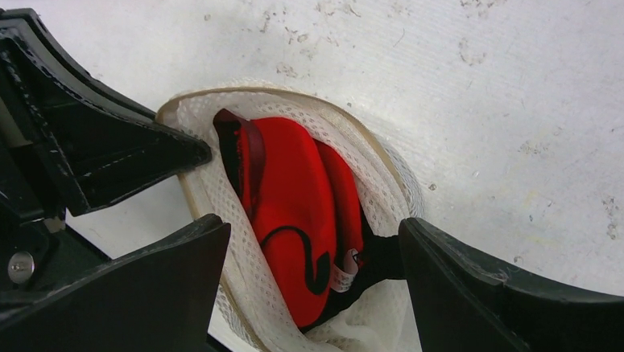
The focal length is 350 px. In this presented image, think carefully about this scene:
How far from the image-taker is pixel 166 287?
0.301ft

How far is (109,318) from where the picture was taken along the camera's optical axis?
67 mm

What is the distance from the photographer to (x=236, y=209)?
0.222 metres

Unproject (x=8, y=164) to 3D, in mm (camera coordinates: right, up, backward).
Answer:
(-140, 5, -162)

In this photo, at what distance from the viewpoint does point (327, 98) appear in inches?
11.60

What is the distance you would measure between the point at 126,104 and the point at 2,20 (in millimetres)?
63

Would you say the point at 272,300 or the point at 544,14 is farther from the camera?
the point at 544,14

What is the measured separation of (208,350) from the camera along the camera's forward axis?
0.940ft

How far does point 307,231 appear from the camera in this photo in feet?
0.618

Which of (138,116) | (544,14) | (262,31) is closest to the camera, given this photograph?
(138,116)

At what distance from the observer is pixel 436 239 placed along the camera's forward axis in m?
0.109

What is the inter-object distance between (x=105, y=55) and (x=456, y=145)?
0.347 metres

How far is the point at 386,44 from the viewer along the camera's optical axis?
0.290 metres

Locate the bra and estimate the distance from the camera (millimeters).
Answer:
(293, 194), 196 millimeters

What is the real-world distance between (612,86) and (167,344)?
0.318 m

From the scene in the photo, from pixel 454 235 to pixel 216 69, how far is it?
0.250 metres

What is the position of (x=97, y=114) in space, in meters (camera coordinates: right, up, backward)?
(-0.111, 0.032, -0.181)
